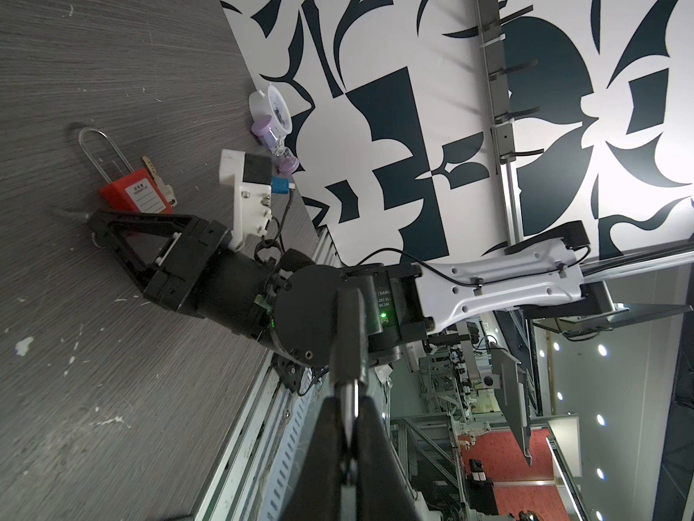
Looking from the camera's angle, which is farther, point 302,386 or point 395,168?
point 395,168

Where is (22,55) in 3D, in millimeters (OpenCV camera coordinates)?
(-245, -144, 213)

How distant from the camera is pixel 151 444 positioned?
0.815ft

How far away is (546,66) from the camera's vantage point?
1.767 ft

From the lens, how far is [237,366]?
361 millimetres

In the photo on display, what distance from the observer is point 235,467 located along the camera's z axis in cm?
32.4

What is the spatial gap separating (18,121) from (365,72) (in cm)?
53.9

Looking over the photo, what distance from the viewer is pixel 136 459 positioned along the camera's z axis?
9.28 inches

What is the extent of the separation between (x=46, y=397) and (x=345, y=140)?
0.604 meters

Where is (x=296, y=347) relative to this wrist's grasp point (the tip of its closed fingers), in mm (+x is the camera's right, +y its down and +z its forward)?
(-28, -1, 73)

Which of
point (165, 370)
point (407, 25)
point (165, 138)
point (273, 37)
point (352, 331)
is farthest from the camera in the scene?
point (273, 37)

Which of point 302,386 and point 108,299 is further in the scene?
point 302,386

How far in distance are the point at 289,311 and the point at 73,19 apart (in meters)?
0.325

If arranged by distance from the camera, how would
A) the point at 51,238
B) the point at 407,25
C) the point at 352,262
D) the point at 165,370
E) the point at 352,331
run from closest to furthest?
1. the point at 352,331
2. the point at 51,238
3. the point at 165,370
4. the point at 407,25
5. the point at 352,262

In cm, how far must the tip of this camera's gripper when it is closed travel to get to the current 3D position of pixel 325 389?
49.3

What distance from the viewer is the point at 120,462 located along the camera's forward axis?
22.6cm

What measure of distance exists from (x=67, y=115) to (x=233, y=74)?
0.321 metres

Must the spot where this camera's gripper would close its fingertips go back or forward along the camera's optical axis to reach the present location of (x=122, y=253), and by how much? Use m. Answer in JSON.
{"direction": "forward", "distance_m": 0.127}

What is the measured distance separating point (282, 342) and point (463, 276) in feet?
0.605

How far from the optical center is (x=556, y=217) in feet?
2.197

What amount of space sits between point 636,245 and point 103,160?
0.983 meters

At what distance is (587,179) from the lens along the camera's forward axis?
0.623m

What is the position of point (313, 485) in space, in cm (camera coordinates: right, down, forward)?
(-0.7, 4.6, 6.6)

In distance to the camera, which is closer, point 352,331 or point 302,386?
point 352,331

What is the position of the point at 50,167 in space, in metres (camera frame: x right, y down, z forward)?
(-0.224, -0.066, 0.216)

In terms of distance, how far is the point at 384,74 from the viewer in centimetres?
58.2

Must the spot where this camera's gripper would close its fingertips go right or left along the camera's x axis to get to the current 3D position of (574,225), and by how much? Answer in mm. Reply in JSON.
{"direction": "right", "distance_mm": 233}
